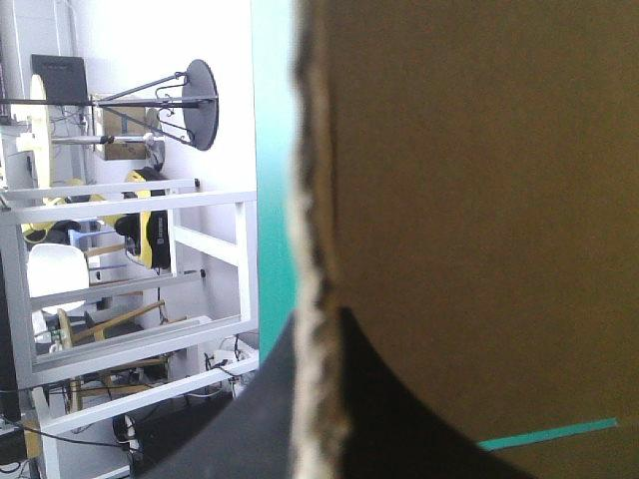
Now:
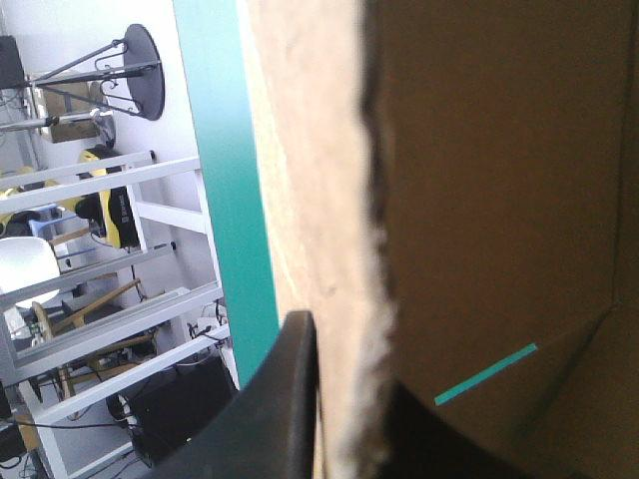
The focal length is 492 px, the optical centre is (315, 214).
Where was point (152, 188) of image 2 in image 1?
[191, 215]
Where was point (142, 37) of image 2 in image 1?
[203, 73]
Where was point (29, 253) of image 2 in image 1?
[63, 261]
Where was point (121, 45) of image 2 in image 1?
[182, 77]
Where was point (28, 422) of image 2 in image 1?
[34, 429]
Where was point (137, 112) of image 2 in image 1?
[188, 141]
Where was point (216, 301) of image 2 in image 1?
[236, 336]
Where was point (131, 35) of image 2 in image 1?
[193, 69]
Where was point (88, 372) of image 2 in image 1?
[98, 387]
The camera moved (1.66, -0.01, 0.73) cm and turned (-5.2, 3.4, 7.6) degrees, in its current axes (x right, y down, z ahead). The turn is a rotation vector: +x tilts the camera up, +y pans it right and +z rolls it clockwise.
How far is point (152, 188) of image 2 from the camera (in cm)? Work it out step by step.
Same point in image 1: (191, 215)
Lens distortion: small
With the camera's turn undone = (191, 215) rotated by (5.2, -3.4, -7.6) degrees = (157, 189)
Disparity in x = 157 - 152 = 5 px, too small to triangulate
Depth ~ 260.8 cm
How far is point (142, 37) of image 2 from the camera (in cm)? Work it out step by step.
Same point in image 1: (203, 73)
Lens distortion: small
With the camera's turn undone = (203, 73) rotated by (5.2, -3.4, -7.6) degrees = (146, 40)
Disparity in x = 146 - 142 = 4 px, too small to triangulate
Depth ~ 223.5 cm
